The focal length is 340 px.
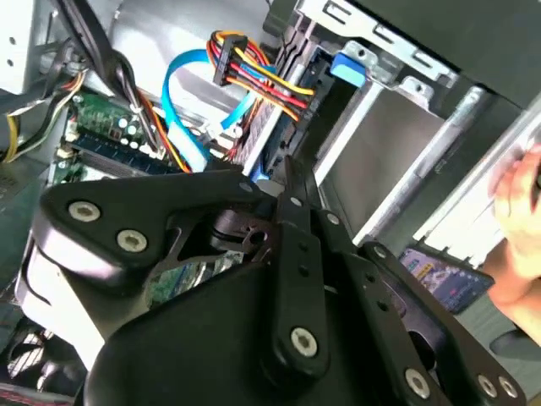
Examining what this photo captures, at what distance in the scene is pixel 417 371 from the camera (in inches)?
2.74

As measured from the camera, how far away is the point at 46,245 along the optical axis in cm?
6.6

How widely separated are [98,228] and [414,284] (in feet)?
0.31

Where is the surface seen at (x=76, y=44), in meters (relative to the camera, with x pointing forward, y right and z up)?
(0.201, -0.117, 0.095)

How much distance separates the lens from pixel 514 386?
0.08 m

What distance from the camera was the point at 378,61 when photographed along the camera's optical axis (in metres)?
0.16

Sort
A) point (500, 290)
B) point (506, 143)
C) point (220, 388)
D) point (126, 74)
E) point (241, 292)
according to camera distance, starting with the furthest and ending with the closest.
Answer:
point (500, 290), point (506, 143), point (126, 74), point (241, 292), point (220, 388)

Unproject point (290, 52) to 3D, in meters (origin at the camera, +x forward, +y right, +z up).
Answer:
(0.226, 0.014, 0.101)

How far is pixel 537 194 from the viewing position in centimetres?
35.5

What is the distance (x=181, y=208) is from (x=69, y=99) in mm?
275

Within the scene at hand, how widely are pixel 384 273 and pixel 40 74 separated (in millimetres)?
258

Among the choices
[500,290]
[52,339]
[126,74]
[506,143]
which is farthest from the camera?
[500,290]

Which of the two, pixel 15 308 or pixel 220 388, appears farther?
pixel 15 308

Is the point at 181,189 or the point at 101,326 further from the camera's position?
the point at 181,189

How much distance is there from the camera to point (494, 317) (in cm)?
185.2

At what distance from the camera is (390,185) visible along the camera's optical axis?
23.0 cm

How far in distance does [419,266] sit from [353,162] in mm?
212

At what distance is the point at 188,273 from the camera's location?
37.3 cm

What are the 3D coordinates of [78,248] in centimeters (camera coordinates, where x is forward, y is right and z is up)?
(6.4, -3.7, -0.9)

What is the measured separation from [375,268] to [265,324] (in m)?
0.05

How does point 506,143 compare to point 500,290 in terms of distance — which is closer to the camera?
point 506,143

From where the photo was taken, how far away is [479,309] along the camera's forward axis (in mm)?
1813

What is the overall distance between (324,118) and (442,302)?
409 mm
